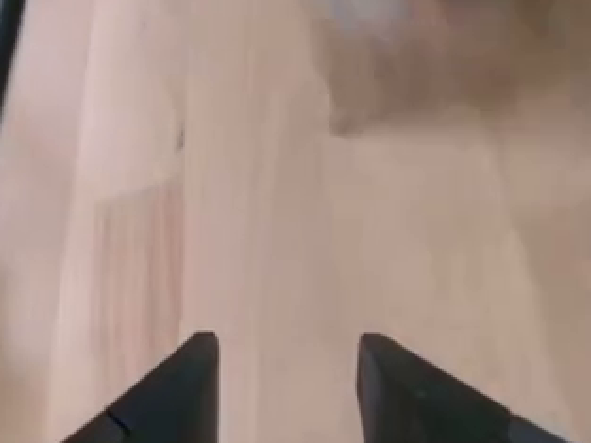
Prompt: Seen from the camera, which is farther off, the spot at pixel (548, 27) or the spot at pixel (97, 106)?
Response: the spot at pixel (97, 106)

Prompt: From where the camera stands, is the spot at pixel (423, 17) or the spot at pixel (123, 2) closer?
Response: the spot at pixel (423, 17)

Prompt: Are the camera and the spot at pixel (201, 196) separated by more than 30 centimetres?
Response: no

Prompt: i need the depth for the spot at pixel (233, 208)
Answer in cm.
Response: 19.3 centimetres

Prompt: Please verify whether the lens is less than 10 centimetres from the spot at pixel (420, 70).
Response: no

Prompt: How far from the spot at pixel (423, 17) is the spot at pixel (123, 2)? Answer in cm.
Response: 13.7 centimetres

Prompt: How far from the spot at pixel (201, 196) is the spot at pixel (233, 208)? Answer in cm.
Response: 1.4 centimetres

